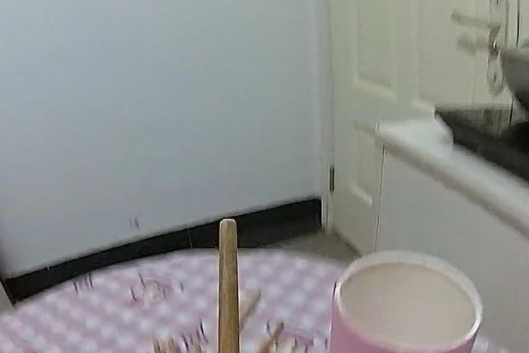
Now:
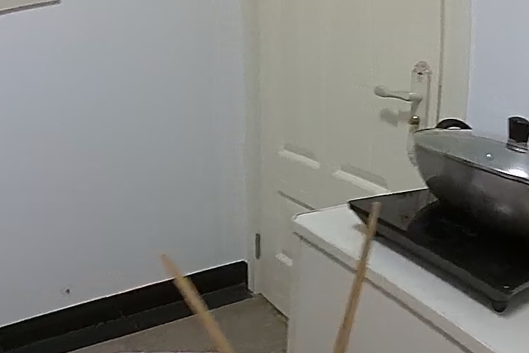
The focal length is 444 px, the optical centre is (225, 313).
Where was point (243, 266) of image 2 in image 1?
[316, 203]
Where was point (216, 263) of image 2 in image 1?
[289, 197]
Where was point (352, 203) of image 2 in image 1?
[439, 114]
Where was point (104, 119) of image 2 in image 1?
[171, 48]
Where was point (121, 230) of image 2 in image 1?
[190, 159]
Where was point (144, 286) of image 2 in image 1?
[214, 220]
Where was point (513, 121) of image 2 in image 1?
out of view
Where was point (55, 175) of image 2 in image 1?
[121, 105]
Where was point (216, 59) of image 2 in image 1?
out of view
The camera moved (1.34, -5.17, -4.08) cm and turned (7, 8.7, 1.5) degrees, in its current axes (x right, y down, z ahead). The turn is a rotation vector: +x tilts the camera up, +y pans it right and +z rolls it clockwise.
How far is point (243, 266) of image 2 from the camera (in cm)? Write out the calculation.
Same point in image 1: (316, 203)
Lens distortion: small
Without the rotation = (316, 203) rotated by (-7, -8.7, -1.5) degrees = (244, 259)
Parallax in y = 259 − 266 = -7 px, too small to triangulate
Estimated depth ≈ 197.8 cm
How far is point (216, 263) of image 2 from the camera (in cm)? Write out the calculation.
Same point in image 1: (289, 197)
Lens distortion: small
Without the rotation = (289, 197) rotated by (-7, -8.7, -1.5) degrees = (218, 254)
Parallax in y = 254 − 263 = -9 px, too small to triangulate
Estimated depth ≈ 192.2 cm
